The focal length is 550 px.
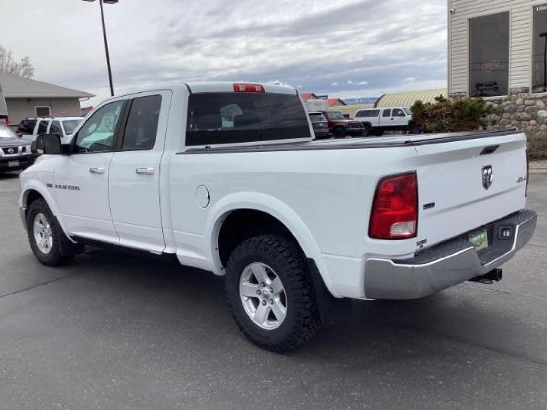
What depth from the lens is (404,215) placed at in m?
3.02

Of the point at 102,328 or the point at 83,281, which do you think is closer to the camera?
the point at 102,328

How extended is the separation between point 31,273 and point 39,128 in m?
14.6

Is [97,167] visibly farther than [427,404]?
Yes

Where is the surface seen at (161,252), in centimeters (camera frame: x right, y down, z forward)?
(-92, 39, 450)

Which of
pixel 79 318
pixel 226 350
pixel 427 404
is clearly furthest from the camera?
pixel 79 318

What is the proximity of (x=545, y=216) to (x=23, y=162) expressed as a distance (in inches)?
584

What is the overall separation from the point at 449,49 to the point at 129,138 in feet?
53.4

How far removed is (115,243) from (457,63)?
53.9 feet

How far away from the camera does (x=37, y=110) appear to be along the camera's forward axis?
34168 mm

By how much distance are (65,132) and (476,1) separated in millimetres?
13832

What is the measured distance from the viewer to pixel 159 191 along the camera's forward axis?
4.34 m

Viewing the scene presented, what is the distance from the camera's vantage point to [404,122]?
30562mm

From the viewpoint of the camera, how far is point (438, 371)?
136 inches

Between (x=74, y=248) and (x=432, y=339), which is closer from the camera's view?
(x=432, y=339)

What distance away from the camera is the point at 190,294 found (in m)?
5.15

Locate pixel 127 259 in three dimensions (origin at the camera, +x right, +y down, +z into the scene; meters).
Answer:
(-1.74, 0.65, 6.50)

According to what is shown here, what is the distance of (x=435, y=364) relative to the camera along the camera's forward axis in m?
3.55

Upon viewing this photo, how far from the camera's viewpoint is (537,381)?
10.7ft

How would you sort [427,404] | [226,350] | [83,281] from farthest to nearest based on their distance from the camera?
1. [83,281]
2. [226,350]
3. [427,404]

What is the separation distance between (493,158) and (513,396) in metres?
1.52

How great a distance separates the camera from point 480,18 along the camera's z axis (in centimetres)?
1780

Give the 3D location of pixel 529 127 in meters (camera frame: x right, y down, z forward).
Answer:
(8.11, -2.46, 17.22)
